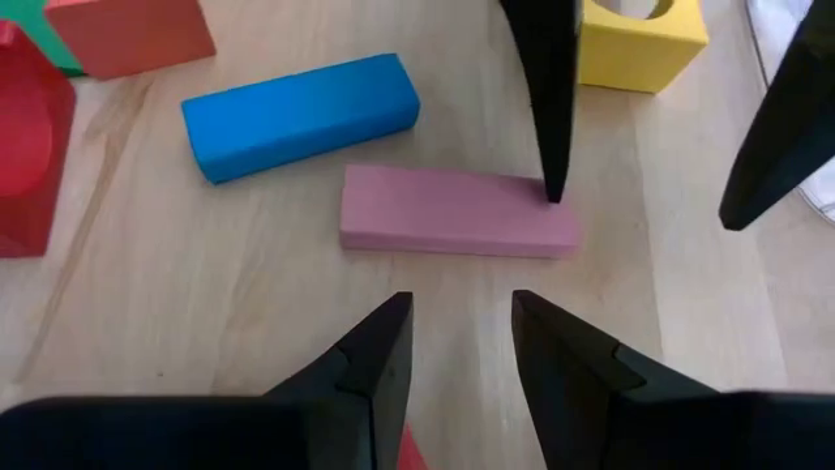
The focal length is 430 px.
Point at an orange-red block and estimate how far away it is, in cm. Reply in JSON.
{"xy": [131, 31], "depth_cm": 13.6}
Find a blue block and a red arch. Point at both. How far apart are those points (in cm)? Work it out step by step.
Blue block: pixel (300, 116), depth ≈ 13.7 cm
Red arch: pixel (26, 144), depth ≈ 12.4 cm
Offset across the image ≈ 7.8 cm
Depth offset = 13.7 - 12.4 = 1.3 cm
Distance = √(offset across the image² + depth offset²) = √(7.8² + 1.3²) = 7.9 cm
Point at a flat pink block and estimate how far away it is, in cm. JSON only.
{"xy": [455, 214], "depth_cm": 13.5}
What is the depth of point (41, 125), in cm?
12.7
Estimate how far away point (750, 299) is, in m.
0.15
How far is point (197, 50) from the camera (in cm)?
15.2
